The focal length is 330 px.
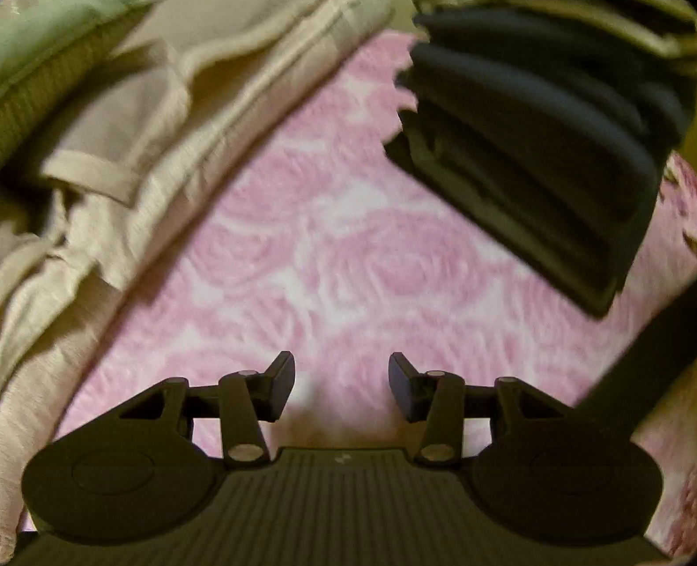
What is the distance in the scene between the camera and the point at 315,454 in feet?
0.203

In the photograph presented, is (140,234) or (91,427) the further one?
(140,234)

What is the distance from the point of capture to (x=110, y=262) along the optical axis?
18.4 cm

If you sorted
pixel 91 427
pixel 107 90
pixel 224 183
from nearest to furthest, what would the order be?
pixel 91 427 < pixel 107 90 < pixel 224 183

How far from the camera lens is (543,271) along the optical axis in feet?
0.692

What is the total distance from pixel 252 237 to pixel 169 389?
0.174 m

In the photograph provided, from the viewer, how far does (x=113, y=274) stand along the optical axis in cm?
18.7

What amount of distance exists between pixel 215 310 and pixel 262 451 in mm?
171

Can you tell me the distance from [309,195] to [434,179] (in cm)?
10.2

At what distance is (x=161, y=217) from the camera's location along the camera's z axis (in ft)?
0.646

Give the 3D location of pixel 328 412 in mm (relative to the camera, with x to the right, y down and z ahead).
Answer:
(-12, 76, 180)

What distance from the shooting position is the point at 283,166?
0.279 m

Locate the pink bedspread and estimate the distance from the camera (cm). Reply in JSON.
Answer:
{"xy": [349, 262], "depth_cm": 22.8}

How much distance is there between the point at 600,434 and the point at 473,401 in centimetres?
4.2

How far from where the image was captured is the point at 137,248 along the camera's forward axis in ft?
0.636

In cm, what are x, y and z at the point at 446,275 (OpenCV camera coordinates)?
(6.8, -0.6, 22.0)

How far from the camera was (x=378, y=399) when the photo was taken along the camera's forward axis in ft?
0.599
